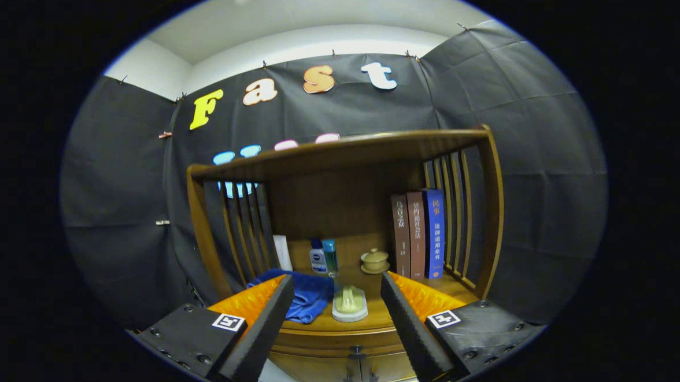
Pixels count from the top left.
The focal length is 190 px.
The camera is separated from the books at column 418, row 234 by 42.3 centimetres.
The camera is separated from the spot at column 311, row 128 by 108.1 centimetres.
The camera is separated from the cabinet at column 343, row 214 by 60.3 centimetres.
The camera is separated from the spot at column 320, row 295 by 36.7 centimetres.
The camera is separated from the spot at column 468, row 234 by 32.8 centimetres.
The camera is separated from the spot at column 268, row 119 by 108.9 centimetres.
